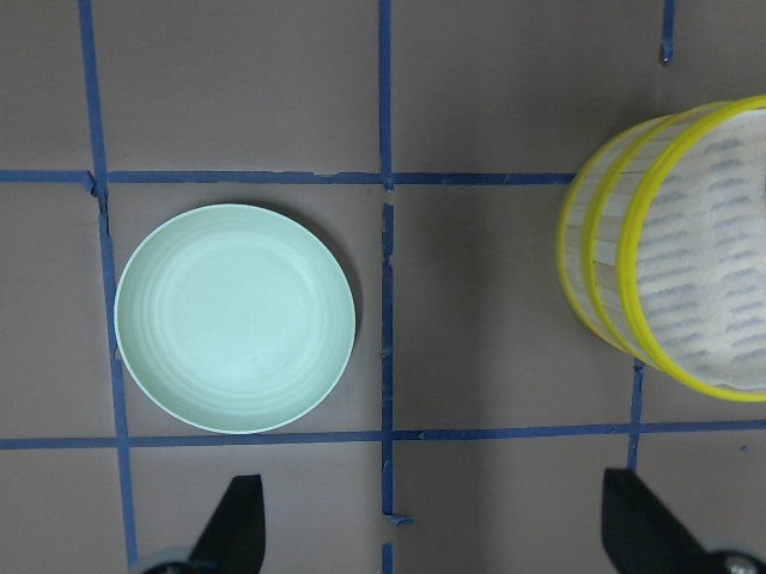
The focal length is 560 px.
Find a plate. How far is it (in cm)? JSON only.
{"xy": [235, 322], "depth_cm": 49.3}
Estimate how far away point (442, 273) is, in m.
0.50
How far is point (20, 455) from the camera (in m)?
0.50
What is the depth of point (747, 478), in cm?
56.3
